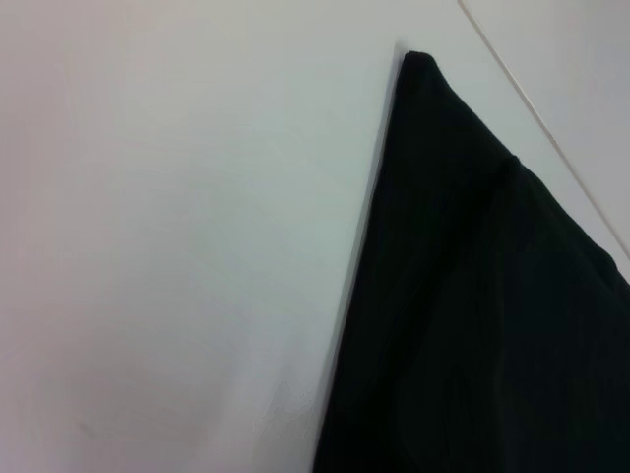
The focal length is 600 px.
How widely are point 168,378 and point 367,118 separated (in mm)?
136

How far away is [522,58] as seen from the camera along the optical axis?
0.354 meters

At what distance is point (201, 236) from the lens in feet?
0.578

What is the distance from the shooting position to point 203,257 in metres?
0.175

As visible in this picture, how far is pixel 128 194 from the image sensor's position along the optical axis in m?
0.162

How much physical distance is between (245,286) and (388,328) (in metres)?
0.066

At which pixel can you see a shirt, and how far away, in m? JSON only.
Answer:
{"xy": [491, 316], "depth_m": 0.248}

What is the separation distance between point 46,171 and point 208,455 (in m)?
0.086

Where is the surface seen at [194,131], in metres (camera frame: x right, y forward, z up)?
(-0.034, 0.181, 0.033)

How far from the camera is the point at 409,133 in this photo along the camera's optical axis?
9.96 inches

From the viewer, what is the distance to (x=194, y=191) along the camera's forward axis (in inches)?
6.98

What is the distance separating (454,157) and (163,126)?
0.144 metres

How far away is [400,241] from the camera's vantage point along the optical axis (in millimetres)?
238

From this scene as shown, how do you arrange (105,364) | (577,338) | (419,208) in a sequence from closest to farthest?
(105,364) → (419,208) → (577,338)

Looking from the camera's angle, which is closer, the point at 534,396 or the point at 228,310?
the point at 228,310

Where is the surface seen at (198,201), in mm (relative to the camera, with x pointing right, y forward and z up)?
(-33, 178, 11)

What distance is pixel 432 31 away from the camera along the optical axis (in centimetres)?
29.0

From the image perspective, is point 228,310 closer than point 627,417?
Yes
